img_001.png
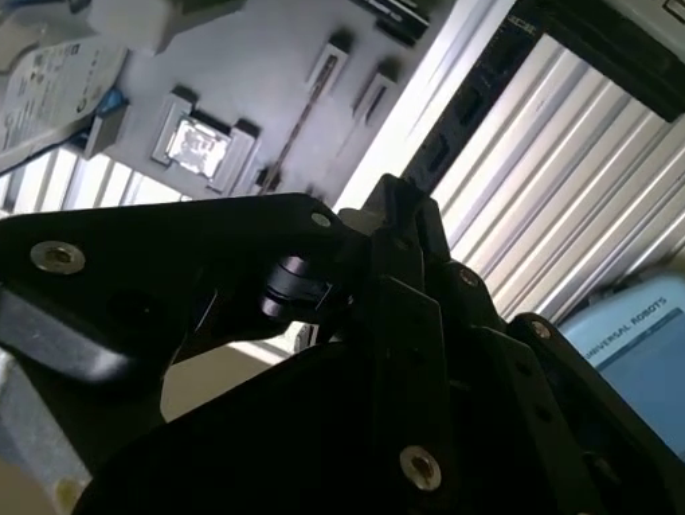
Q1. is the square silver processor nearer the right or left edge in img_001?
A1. left

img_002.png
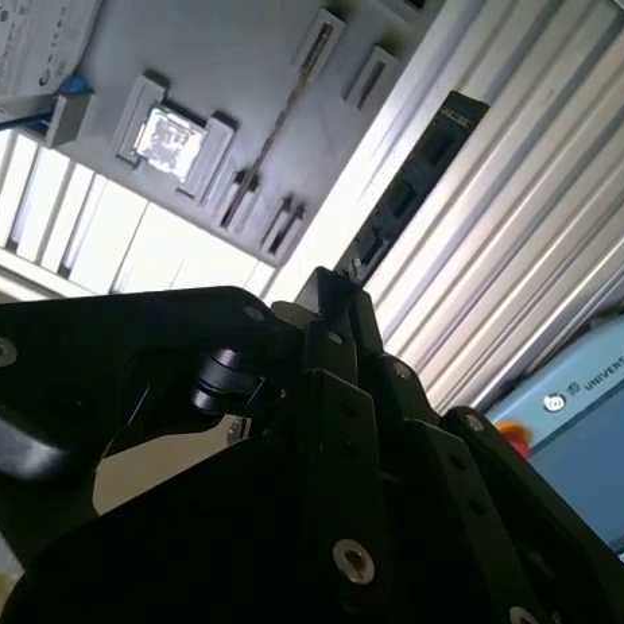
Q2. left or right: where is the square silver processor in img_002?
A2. left

